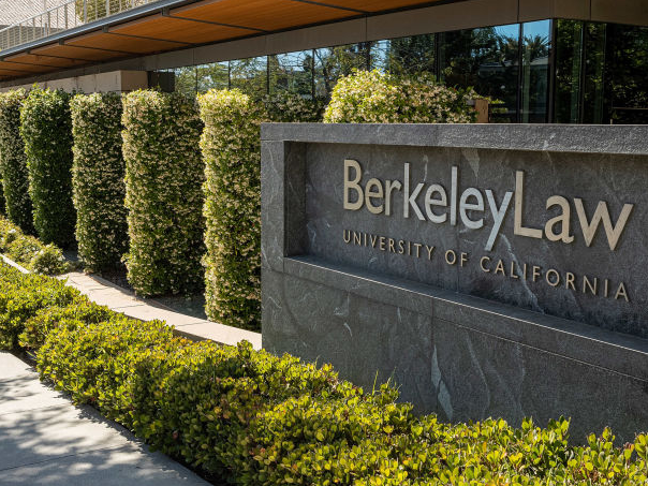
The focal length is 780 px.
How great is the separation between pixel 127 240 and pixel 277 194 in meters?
8.79

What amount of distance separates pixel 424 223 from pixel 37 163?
535 inches

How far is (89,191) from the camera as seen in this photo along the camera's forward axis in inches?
587

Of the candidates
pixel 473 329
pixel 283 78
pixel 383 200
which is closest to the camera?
pixel 473 329

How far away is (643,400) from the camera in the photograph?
4.10 metres

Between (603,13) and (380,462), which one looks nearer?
(380,462)

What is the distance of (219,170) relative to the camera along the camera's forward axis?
9.98m

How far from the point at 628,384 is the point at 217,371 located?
2.89m

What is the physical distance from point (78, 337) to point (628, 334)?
501cm

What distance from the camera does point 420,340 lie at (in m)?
5.58

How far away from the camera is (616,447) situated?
13.7 ft

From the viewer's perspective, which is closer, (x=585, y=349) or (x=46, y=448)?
(x=585, y=349)

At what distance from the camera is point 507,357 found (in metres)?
4.87

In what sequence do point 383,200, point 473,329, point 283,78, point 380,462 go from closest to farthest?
point 380,462
point 473,329
point 383,200
point 283,78

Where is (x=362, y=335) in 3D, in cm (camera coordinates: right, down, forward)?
(30, 73, 617)

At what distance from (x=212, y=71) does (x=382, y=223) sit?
12.5 metres

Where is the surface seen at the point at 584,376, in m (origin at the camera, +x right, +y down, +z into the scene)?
(1.47, 0.75, 4.40)

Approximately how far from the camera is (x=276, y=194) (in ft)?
23.2

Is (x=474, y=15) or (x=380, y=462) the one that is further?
(x=474, y=15)

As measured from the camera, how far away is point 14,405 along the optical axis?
22.5ft

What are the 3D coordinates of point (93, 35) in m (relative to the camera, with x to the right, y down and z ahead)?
(-4.97, -4.47, 16.74)

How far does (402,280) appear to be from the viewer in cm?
592

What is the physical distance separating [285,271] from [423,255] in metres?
1.65
